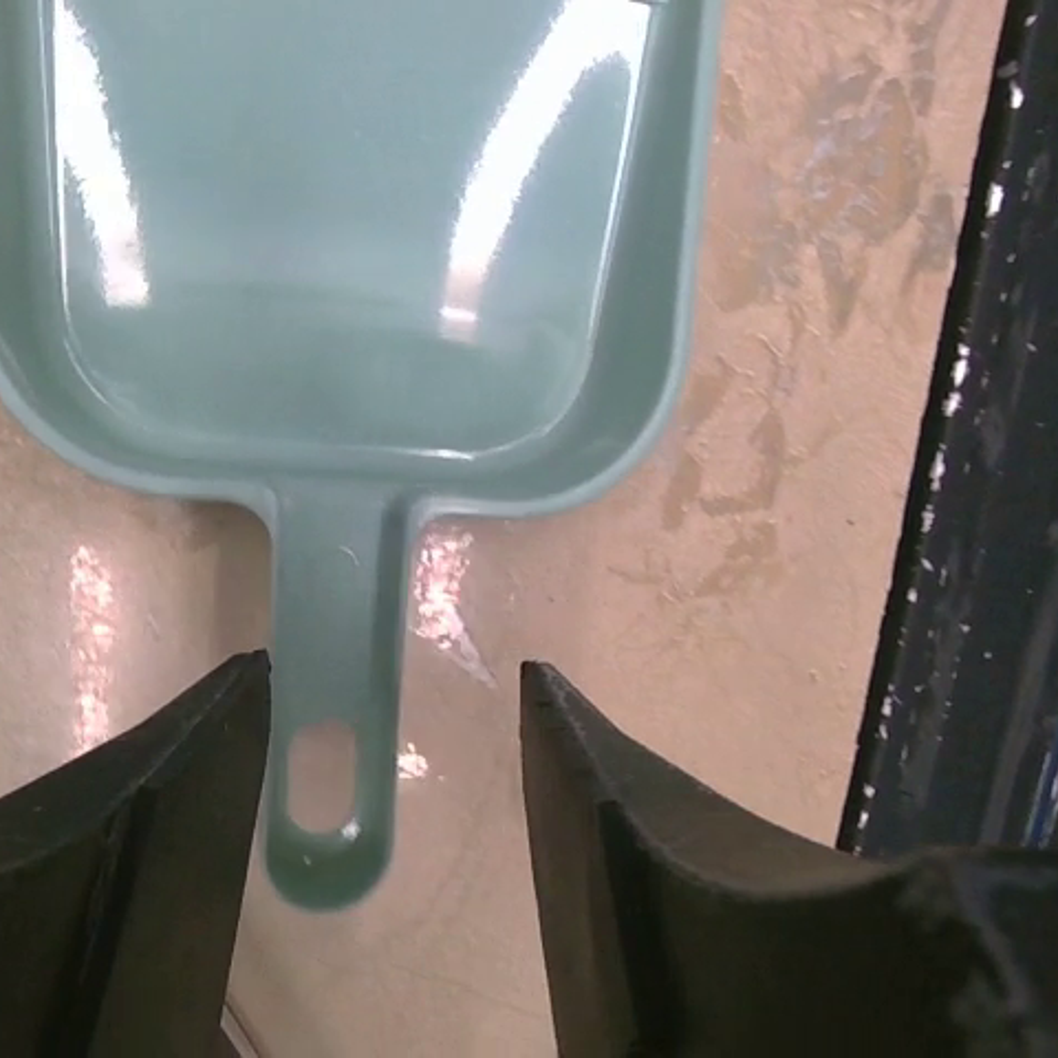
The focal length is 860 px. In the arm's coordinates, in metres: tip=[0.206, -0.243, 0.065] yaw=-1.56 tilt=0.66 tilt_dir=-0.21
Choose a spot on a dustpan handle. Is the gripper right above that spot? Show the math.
Dustpan handle: at (340, 538)
Where the gripper would land: (375, 630)
Error right in the picture ≈ -0.007 m
Error up in the picture ≈ 0.019 m
Picture right, in the arm's axes = (cos(yaw), sin(yaw)) = (cos(-1.56), sin(-1.56)) = (0.011, -1.000)
Picture up, in the arm's axes = (-sin(yaw), cos(yaw)) = (1.000, 0.011)
Move = error right × picture right + error up × picture up = -0.007 × (0.011, -1.000) + 0.019 × (1.000, 0.011) = (0.019, 0.007) m
New position = tip + move = (0.206, -0.243) + (0.019, 0.007) = (0.225, -0.236) m
Length of the move = √(0.019² + 0.007²) = 0.02025 m
Lined up (within 0.02 m)? 0.02025 ≥ 0.02, so no
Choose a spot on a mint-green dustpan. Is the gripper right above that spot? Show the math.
Mint-green dustpan: at (333, 265)
Where the gripper would land: (375, 630)
Error right in the picture ≈ -0.006 m
Error up in the picture ≈ 0.073 m
Picture right, in the arm's axes = (cos(yaw), sin(yaw)) = (cos(-1.56), sin(-1.56)) = (0.011, -1.000)
Picture up, in the arm's axes = (-sin(yaw), cos(yaw)) = (1.000, 0.011)
Move = error right × picture right + error up × picture up = -0.006 × (0.011, -1.000) + 0.073 × (1.000, 0.011) = (0.073, 0.007) m
New position = tip + move = (0.206, -0.243) + (0.073, 0.007) = (0.279, -0.236) m
Length of the move = √(0.073² + 0.007²) = 0.073 m
Lined up (within 0.02 m)? 0.073 ≥ 0.02, so no
